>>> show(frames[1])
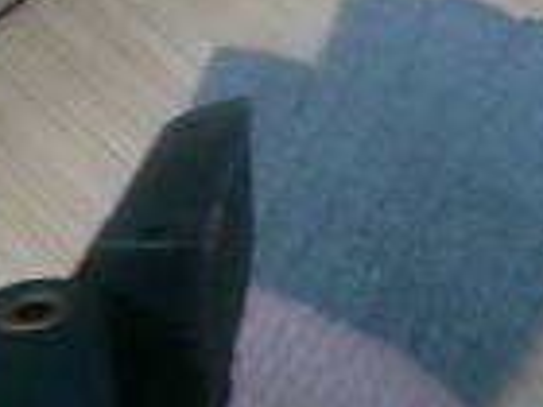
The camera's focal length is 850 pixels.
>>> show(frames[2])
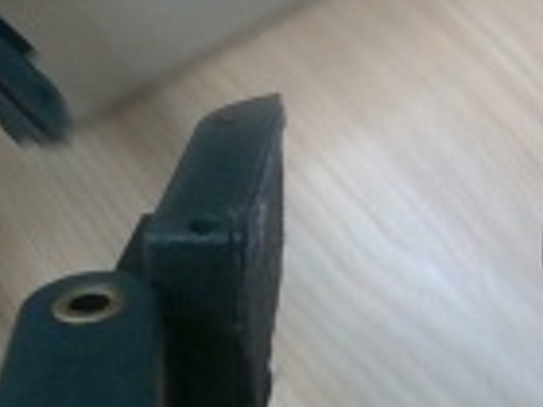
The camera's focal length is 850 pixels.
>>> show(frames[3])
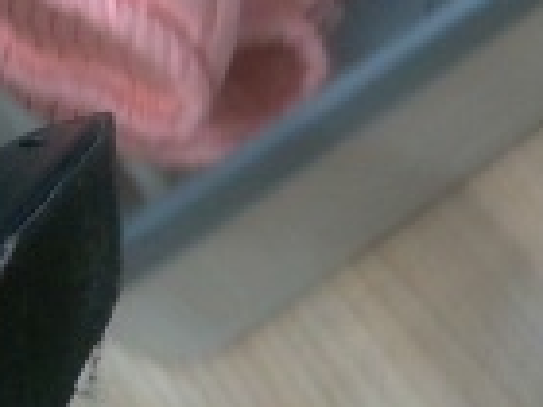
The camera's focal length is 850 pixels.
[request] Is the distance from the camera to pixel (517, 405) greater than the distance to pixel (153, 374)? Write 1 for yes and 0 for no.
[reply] 0
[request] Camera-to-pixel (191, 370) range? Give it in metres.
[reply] 0.242 m
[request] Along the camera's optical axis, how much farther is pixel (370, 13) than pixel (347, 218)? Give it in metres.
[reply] 0.034 m
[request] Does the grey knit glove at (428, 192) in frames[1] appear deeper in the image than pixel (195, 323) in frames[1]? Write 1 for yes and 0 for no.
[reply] 1
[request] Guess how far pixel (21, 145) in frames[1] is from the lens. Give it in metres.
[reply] 0.226 m
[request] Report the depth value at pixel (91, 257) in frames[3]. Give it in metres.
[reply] 0.087 m
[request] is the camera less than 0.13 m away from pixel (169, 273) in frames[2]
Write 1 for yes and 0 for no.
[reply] 1
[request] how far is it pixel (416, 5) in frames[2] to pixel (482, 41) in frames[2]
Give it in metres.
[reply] 0.032 m
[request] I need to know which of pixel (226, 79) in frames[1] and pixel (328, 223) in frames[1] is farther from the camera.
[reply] Pixel (226, 79) in frames[1]
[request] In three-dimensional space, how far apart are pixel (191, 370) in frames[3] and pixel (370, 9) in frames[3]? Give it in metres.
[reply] 0.116 m
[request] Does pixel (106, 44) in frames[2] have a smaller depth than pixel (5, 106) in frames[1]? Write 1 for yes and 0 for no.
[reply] 0
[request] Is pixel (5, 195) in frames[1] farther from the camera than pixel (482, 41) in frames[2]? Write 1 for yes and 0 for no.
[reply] 0
